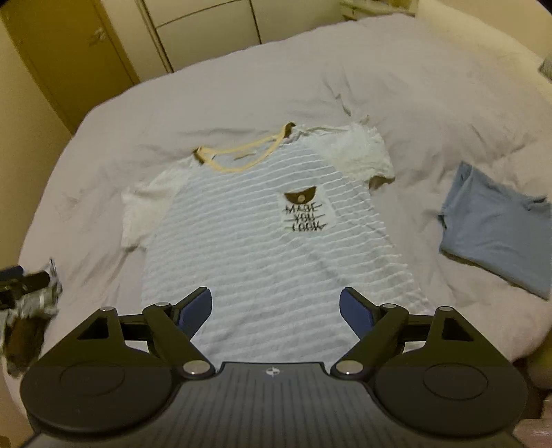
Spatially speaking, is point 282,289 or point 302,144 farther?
point 302,144

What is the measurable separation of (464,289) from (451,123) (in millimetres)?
392

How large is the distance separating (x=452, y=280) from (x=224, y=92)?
85.9 centimetres

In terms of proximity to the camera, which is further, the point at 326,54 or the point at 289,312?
the point at 326,54

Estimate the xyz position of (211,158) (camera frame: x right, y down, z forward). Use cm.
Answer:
(-16.7, -19.4, 60.8)

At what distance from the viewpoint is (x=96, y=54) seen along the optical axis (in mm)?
1286

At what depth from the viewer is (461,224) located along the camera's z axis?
14.51 inches

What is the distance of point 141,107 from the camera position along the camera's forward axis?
2.922 feet

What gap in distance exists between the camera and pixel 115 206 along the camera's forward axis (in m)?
0.594

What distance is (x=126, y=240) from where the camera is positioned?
521 mm

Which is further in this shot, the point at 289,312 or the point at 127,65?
the point at 127,65

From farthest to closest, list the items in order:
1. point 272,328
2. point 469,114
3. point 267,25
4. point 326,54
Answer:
point 267,25, point 326,54, point 469,114, point 272,328

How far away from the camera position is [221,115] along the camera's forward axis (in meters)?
0.696

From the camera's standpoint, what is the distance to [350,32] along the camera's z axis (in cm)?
81.9

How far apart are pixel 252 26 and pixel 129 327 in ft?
6.807

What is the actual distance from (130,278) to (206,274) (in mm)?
186

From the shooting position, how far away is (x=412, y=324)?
0.262 feet

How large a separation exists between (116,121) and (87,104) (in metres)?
1.391

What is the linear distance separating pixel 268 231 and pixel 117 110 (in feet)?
3.605

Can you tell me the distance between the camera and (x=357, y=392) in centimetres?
4.9

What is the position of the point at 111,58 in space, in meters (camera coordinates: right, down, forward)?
(-1.364, -1.447, 1.378)

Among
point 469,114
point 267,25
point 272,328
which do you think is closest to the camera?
point 272,328

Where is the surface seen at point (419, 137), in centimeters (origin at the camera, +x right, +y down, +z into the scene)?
(31.5, -21.9, 48.1)
